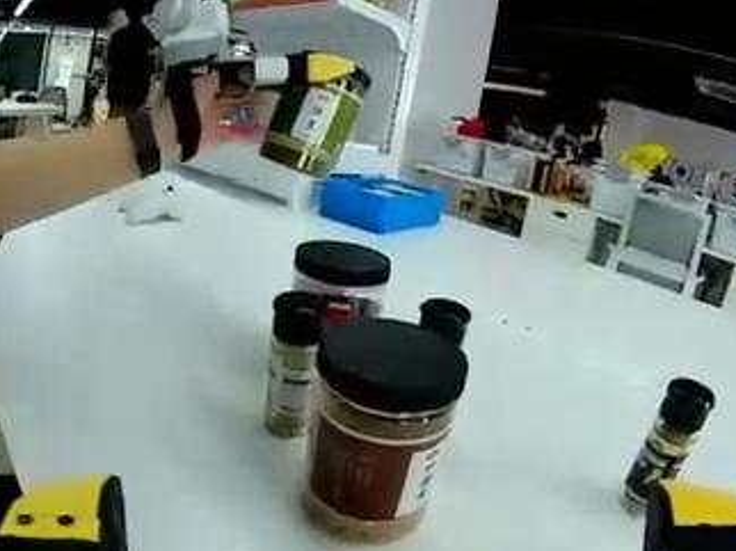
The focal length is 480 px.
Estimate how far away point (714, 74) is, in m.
4.91
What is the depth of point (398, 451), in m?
0.24
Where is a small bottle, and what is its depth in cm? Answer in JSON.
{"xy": [686, 408], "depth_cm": 28.0}
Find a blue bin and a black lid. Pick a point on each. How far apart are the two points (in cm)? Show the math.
Blue bin: pixel (380, 206), depth: about 102.6 cm
Black lid: pixel (392, 366), depth: about 24.7 cm
Offset in the image plane: about 16.3 cm
Depth offset = 102.6 - 24.7 = 77.9 cm
Total distance = sqrt(offset in the image plane^2 + depth offset^2) = sqrt(16.3^2 + 77.9^2) = 79.6 cm
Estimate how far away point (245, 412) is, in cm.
37.2
